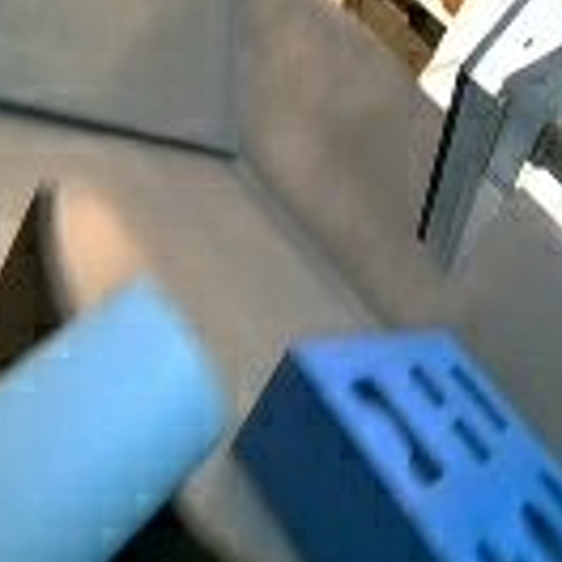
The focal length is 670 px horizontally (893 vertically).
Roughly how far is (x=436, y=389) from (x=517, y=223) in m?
0.20

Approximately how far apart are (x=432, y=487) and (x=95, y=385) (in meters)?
0.20

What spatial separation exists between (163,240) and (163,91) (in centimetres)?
15.1

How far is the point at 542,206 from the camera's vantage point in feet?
1.82

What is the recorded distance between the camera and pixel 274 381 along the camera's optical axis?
0.32m

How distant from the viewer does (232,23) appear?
0.64m

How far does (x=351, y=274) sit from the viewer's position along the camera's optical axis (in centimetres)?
59.8

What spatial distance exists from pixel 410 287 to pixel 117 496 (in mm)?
457

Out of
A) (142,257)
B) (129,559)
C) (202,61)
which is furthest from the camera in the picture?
(202,61)

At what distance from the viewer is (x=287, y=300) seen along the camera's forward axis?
49.3cm

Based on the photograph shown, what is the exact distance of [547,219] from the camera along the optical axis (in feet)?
1.81

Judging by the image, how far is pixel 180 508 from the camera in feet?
0.58

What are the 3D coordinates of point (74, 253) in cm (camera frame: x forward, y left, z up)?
(34.2, 10.7, 1.1)

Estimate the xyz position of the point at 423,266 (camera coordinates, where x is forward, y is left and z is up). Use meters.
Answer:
(0.582, -0.123, 0.011)

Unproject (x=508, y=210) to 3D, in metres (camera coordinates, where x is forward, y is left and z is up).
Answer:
(0.562, -0.191, 0.045)

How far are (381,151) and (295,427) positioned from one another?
331 millimetres

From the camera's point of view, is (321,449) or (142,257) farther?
(142,257)

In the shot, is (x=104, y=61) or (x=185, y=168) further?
(x=185, y=168)

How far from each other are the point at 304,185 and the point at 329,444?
339 mm

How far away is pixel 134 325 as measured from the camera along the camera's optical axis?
166mm

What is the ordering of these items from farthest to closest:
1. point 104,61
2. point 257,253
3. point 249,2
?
point 249,2
point 257,253
point 104,61

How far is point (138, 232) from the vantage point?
409 millimetres

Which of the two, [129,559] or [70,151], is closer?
[129,559]
